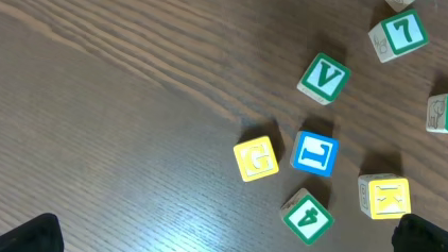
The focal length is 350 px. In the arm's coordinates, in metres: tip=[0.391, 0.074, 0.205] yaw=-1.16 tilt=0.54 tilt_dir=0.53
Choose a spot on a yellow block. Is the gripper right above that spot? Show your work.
Yellow block: pixel (254, 151)
Where the gripper would land: (238, 172)
Error right in the picture ≈ 0.013 m
Error up in the picture ≈ 0.017 m
Picture right, in the arm's axes = (cos(yaw), sin(yaw)) = (cos(-1.16), sin(-1.16)) = (0.399, -0.917)
Picture up, in the arm's axes = (-sin(yaw), cos(yaw)) = (0.917, 0.399)
Move = error right · picture right + error up · picture up = 0.013 · (0.399, -0.917) + 0.017 · (0.917, 0.399) = (0.021, -0.005) m
Goal = tip + move = (0.391, 0.074) + (0.021, -0.005) = (0.412, 0.069) m
Distance to move = √(0.021² + (-0.005)²) = 0.022 m
Lined up (within 0.02 m)? 0.022 ≥ 0.02, so no
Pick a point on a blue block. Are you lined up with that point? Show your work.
Blue block: pixel (314, 151)
Where the gripper would land: (238, 172)
Error right in the picture ≈ 0.060 m
Error up in the picture ≈ 0.018 m
Picture right, in the arm's axes = (cos(yaw), sin(yaw)) = (cos(-1.16), sin(-1.16)) = (0.399, -0.917)
Picture up, in the arm's axes = (-sin(yaw), cos(yaw)) = (0.917, 0.399)
Move = error right · picture right + error up · picture up = 0.060 · (0.399, -0.917) + 0.018 · (0.917, 0.399) = (0.040, -0.048) m
Goal = tip + move = (0.391, 0.074) + (0.040, -0.048) = (0.431, 0.026) m
Distance to move = √(0.040² + (-0.048)²) = 0.062 m
Lined up (within 0.02 m)? 0.062 ≥ 0.02, so no
